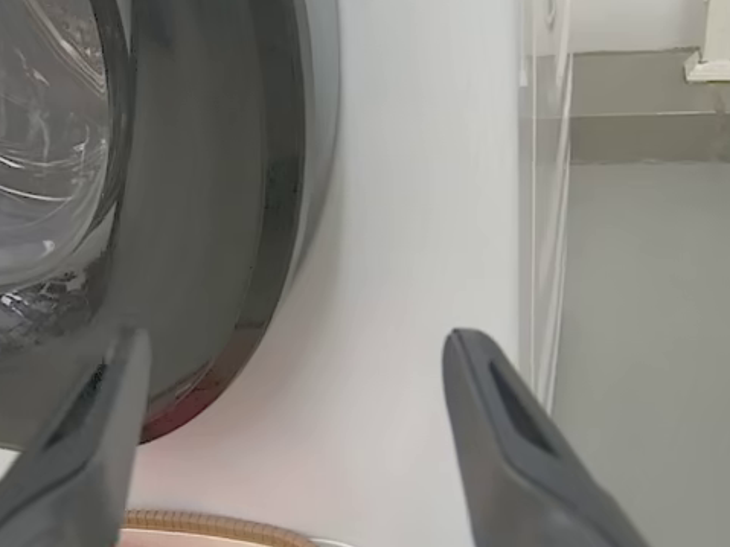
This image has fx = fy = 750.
Pixel (220, 66) sits 10.2 in from the camera.
The camera sees pixel (508, 294) at a depth of 13.2 in.
Pixel (140, 183) sits 12.1 in from the camera.
With pixel (395, 270) set to zero depth, pixel (729, 200) sits at 27.2 in.
The segment joining pixel (729, 200) and pixel (662, 212) has a length of 3.5 in.
